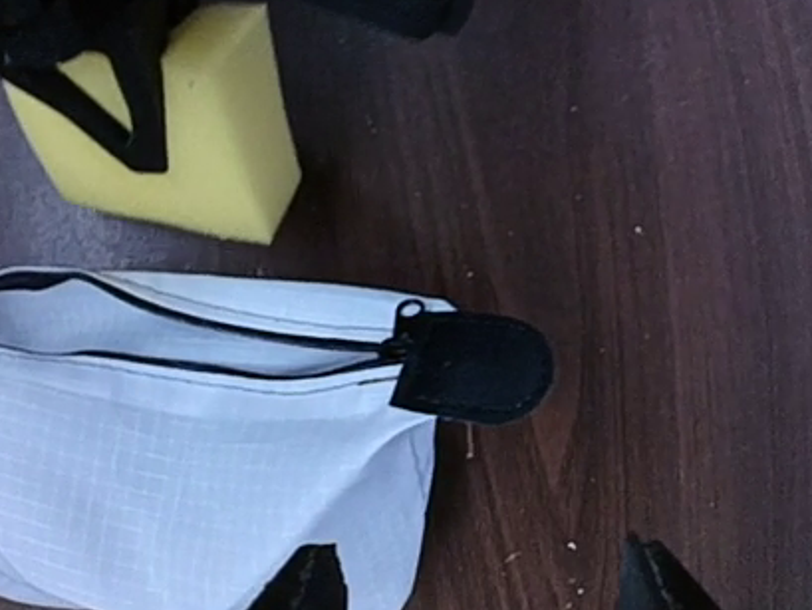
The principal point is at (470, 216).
### What translation vector, in m, points from the camera to the white pouch? Axes: x right, y up, z backward.
(-0.097, -0.065, -0.172)

